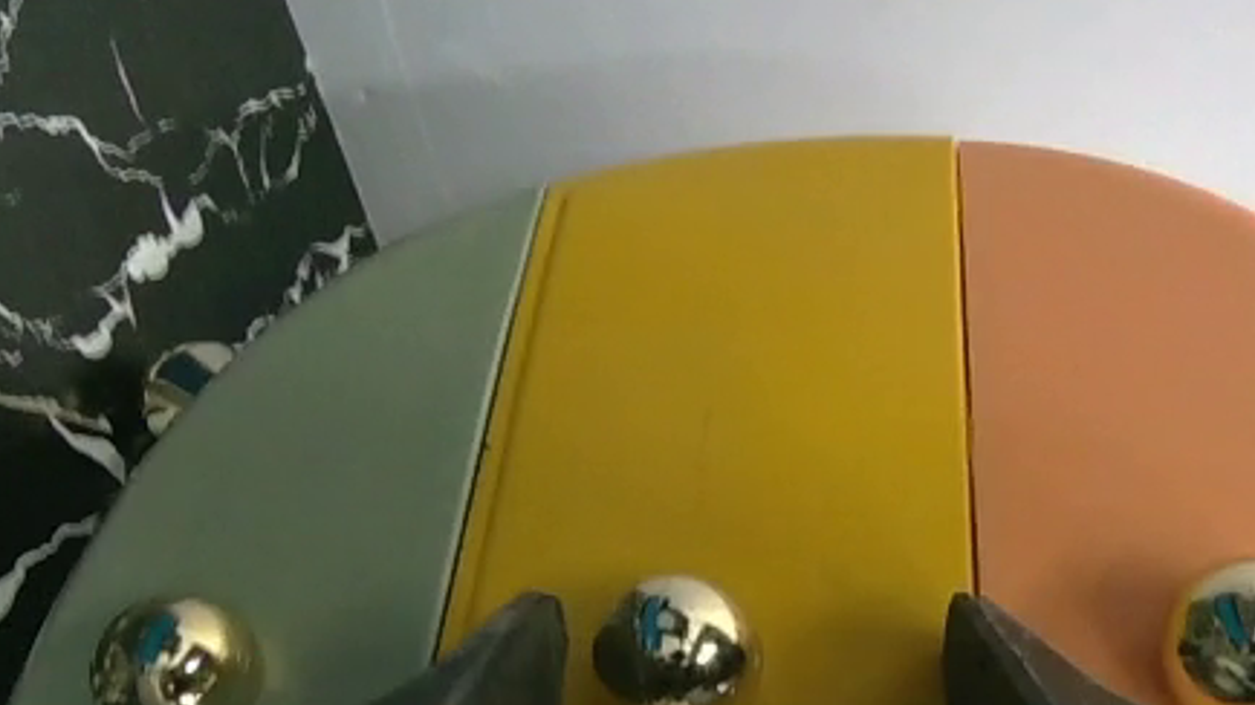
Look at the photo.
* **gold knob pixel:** (675,648)
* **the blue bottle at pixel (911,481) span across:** not in view
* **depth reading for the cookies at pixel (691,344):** cookies not found
